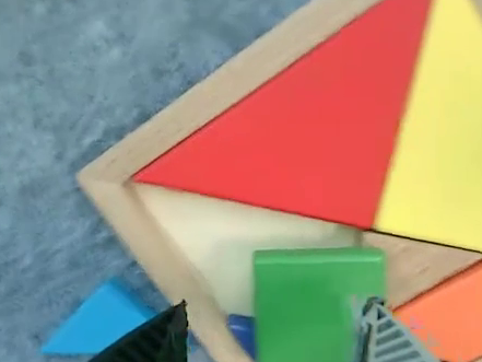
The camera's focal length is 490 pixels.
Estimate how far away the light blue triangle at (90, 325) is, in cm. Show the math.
True span ≈ 3.4 cm
Endpoints: (48, 354), (137, 294)
Span in the image = √((137 - 48)² + (354 - 294)²) = 107 px
Depth = focal length · true span / span in the image = 490 · 3.4 / 107 = 15.6 cm
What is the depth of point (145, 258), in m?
0.147
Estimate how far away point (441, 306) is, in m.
0.142
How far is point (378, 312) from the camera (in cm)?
11.6
